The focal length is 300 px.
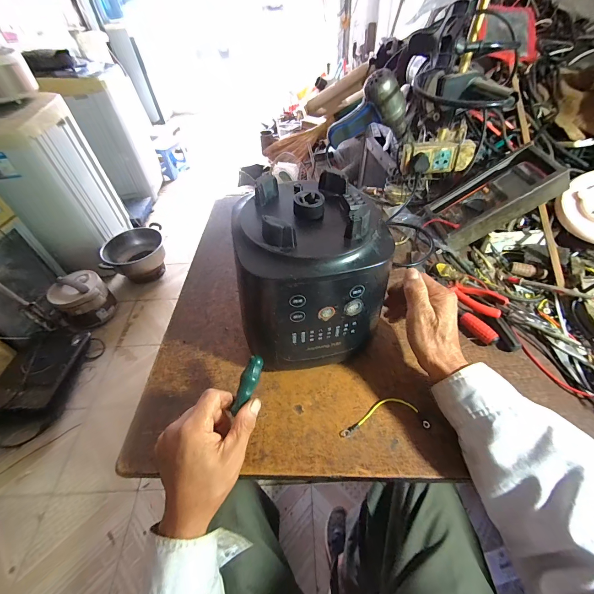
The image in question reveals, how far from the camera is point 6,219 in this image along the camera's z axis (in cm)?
125.4

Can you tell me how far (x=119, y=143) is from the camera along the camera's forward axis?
6.302ft

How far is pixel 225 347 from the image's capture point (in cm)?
44.7

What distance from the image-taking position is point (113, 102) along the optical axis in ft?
5.979

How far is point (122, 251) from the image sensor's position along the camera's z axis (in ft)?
5.246

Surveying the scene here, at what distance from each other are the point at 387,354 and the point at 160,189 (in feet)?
8.197

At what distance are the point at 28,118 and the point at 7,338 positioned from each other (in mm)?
987

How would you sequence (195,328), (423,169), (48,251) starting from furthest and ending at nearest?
(48,251), (423,169), (195,328)

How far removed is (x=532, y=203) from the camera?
1.705 ft

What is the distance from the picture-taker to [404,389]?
40.1 centimetres

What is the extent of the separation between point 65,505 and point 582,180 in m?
1.673

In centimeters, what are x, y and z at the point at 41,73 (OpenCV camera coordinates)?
(-135.0, -118.3, 156.3)

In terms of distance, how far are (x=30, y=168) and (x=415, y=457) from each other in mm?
1715

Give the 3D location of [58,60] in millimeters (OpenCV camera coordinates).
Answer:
(-1303, -1296, 1617)

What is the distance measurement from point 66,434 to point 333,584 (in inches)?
42.57

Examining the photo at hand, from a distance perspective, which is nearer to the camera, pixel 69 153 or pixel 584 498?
pixel 584 498

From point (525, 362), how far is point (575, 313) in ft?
0.425

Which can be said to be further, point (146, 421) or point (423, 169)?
point (423, 169)

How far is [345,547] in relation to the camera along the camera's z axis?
2.509ft

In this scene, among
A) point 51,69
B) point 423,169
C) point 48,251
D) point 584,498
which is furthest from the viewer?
point 51,69

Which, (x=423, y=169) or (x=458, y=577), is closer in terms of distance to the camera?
(x=458, y=577)

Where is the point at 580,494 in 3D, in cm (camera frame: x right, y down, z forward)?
(25.4, 17.7, 26.5)

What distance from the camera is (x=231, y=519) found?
0.512 metres
